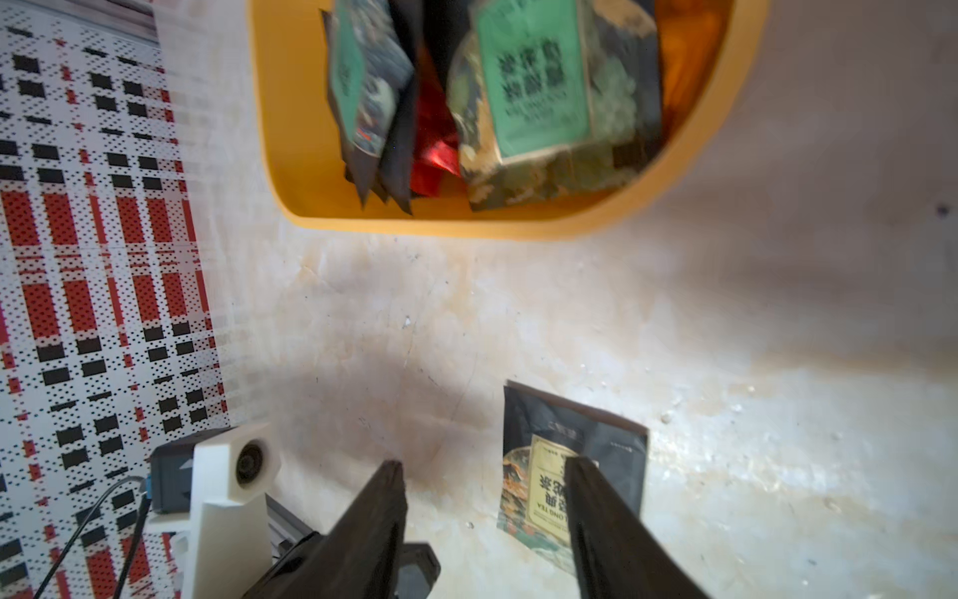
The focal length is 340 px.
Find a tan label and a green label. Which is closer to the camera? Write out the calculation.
Tan label: at (547, 458), depth: about 19.1 cm
Green label: at (530, 51), depth: about 11.7 cm
Comparison: 11.7 < 19.1
Closer: green label
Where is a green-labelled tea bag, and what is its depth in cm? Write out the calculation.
Pixel: (554, 98)
Opposite edges: (449, 106), (660, 95)
Apparent size = sqrt((660 - 449)^2 + (106 - 95)^2) = 211 px
Real size: about 7.7 cm
Distance = focal length * real size / apparent size = 340 * 7.7 / 211 = 12.4 cm
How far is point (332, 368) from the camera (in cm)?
32.8
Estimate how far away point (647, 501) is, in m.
0.161
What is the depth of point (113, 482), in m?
0.501
